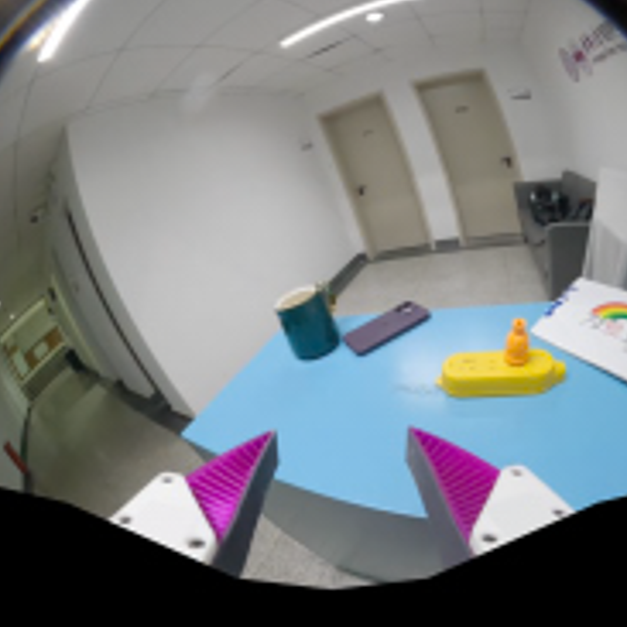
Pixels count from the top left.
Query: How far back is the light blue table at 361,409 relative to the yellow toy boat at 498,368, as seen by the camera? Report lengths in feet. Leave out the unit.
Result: 0.3
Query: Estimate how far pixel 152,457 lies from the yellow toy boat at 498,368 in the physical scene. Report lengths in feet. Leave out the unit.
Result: 7.3
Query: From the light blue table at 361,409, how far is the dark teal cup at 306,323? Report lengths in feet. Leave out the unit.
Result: 0.6
